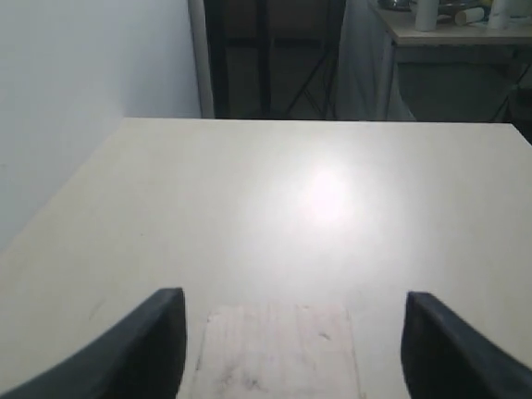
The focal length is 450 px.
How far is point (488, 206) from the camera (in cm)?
59.0
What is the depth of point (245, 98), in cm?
290.9
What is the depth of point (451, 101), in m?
2.671
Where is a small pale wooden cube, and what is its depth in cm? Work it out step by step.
Position in the image: (276, 380)
Opposite edges: (195, 374), (356, 374)
Size in pixels = 356 - 195 = 161 px
Physical size ≈ 3.7 cm
Distance = focal length * physical size / size in pixels = 450 * 3.7 / 161 = 10.3 cm
